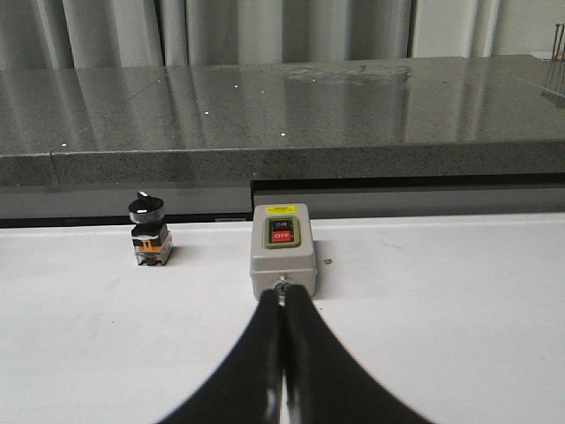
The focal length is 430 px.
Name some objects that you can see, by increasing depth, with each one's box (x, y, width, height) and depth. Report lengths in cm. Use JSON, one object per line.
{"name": "gray switch box", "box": [250, 204, 67, 95], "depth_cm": 38.0}
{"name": "small black orange device", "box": [129, 192, 44, 74], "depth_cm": 43.7}

